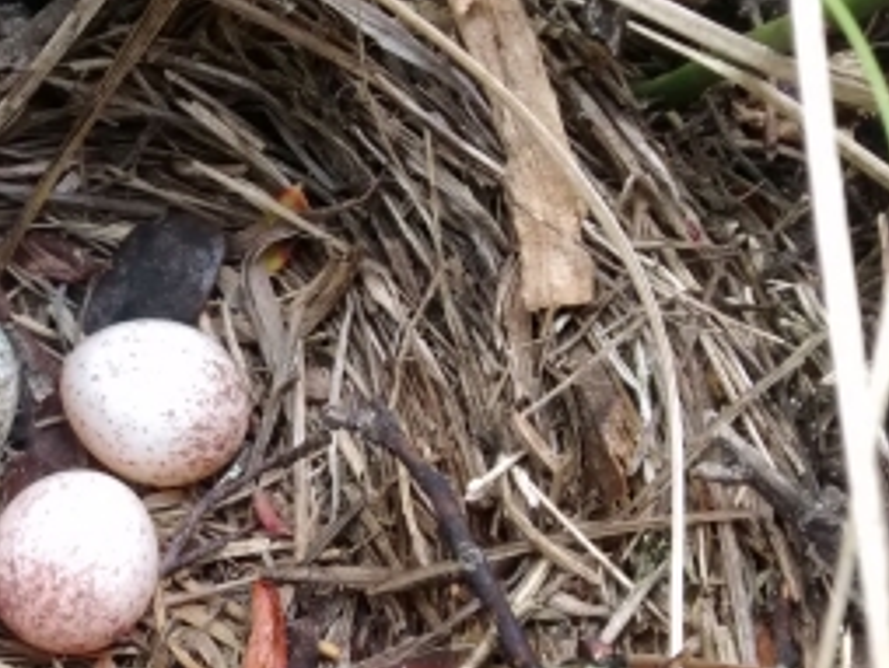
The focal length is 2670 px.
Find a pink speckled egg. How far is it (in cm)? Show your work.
Pixel: (155, 400)
Opposite edges: (64, 361), (243, 438)
Apparent size = sqrt((243 - 64)^2 + (438 - 361)^2) = 195 px
Real size ≈ 1.7 cm
Distance = focal length * real size / apparent size = 2670 * 1.7 / 195 = 23.3 cm
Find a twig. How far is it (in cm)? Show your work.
Pixel: (222, 494)
Opposite edges: (162, 557), (330, 431)
Apparent size = sqrt((330 - 162)^2 + (557 - 431)^2) = 210 px
Real size ≈ 1.9 cm
Distance = focal length * real size / apparent size = 2670 * 1.9 / 210 = 24.2 cm
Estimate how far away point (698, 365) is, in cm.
21.9
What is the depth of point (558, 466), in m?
0.221
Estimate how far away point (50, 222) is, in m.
0.247
